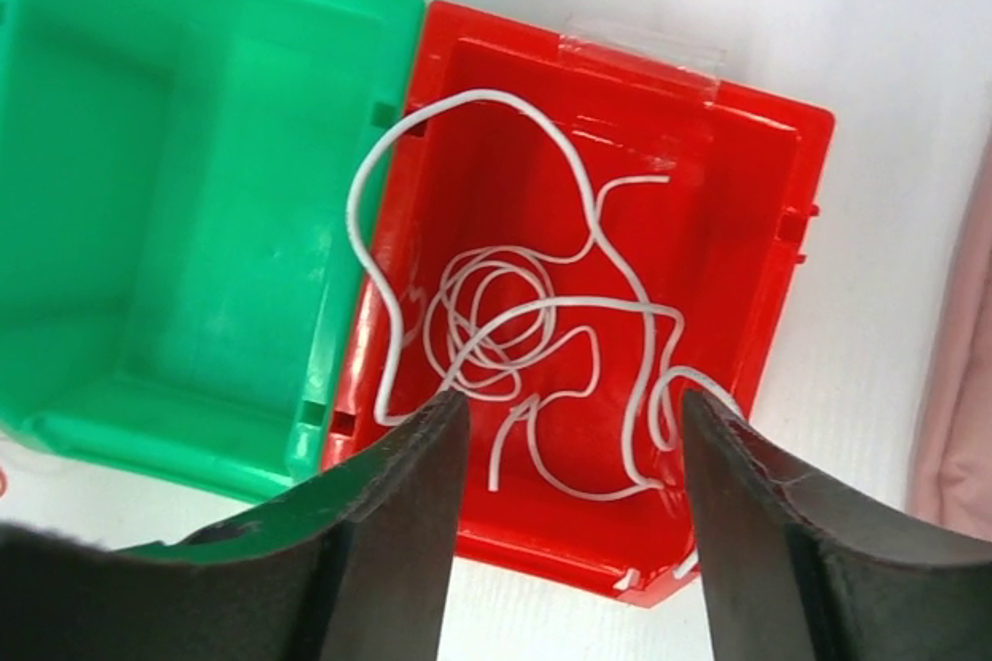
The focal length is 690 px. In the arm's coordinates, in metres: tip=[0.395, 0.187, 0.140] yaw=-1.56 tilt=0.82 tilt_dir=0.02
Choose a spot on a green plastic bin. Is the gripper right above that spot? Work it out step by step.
Green plastic bin: pixel (191, 75)
Where the gripper would land: (575, 347)
Error right in the picture ≈ -0.147 m
Error up in the picture ≈ 0.105 m
Picture right, in the arm's axes = (cos(yaw), sin(yaw)) = (cos(-1.56), sin(-1.56)) = (0.011, -1.000)
Picture up, in the arm's axes = (-sin(yaw), cos(yaw)) = (1.000, 0.011)
Move = error right · picture right + error up · picture up = -0.147 · (0.011, -1.000) + 0.105 · (1.000, 0.011) = (0.103, 0.148) m
Target = tip + move = (0.395, 0.187) + (0.103, 0.148) = (0.498, 0.335) m
Distance to move = √(0.103² + 0.148²) = 0.180 m
Lined up (within 0.02 m)? 0.180 ≥ 0.02, so no
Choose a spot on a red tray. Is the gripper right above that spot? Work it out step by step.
Red tray: pixel (706, 231)
Where the gripper would land: (575, 347)
Error right in the picture ≈ 0.048 m
Error up in the picture ≈ 0.044 m
Picture right, in the arm's axes = (cos(yaw), sin(yaw)) = (cos(-1.56), sin(-1.56)) = (0.011, -1.000)
Picture up, in the arm's axes = (-sin(yaw), cos(yaw)) = (1.000, 0.011)
Move = error right · picture right + error up · picture up = 0.048 · (0.011, -1.000) + 0.044 · (1.000, 0.011) = (0.045, -0.048) m
Target = tip + move = (0.395, 0.187) + (0.045, -0.048) = (0.440, 0.139) m
Distance to move = √(0.045² + (-0.048)²) = 0.066 m
Lined up (within 0.02 m)? 0.066 ≥ 0.02, so no
